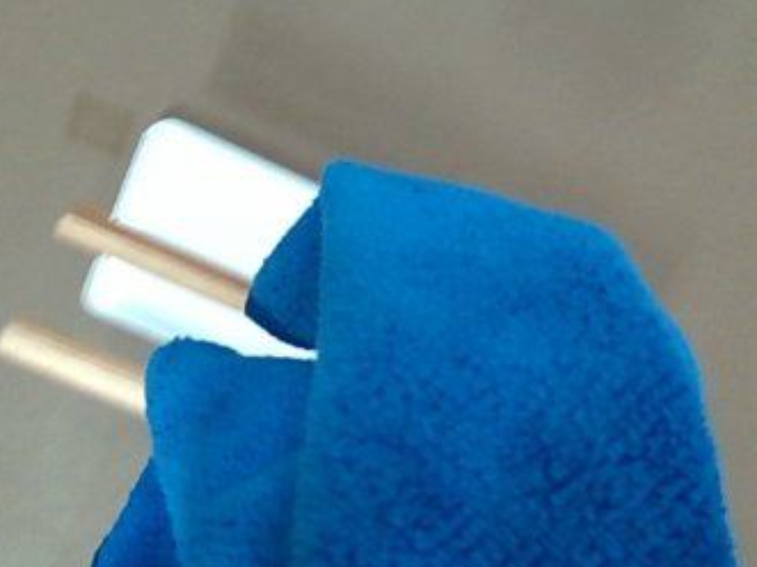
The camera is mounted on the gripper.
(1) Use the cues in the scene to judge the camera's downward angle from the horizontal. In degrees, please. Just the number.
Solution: 73
